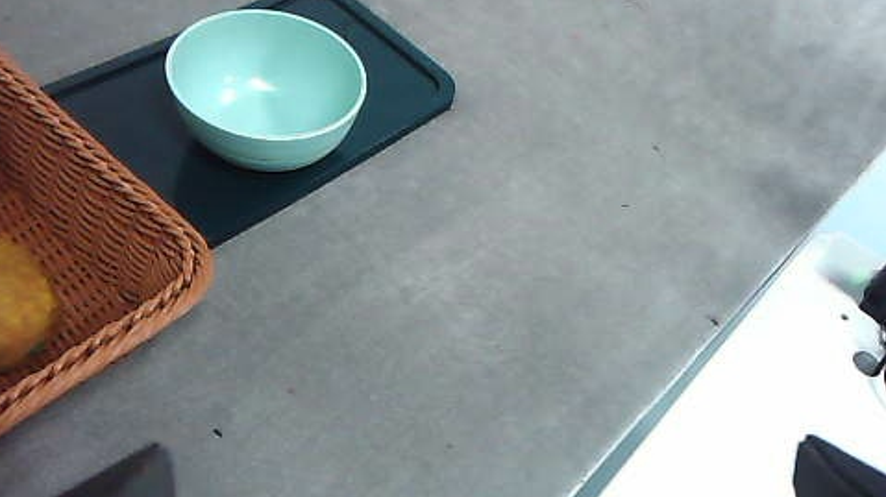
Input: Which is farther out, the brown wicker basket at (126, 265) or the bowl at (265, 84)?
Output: The bowl
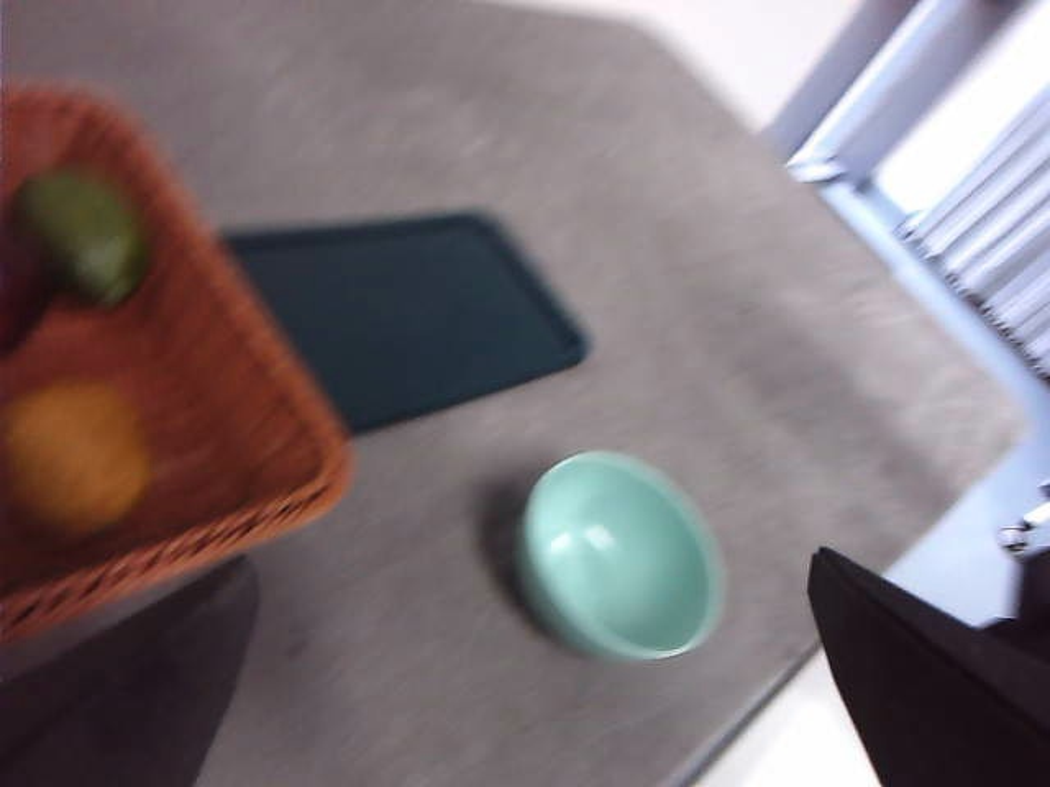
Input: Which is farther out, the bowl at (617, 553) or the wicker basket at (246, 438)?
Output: The bowl
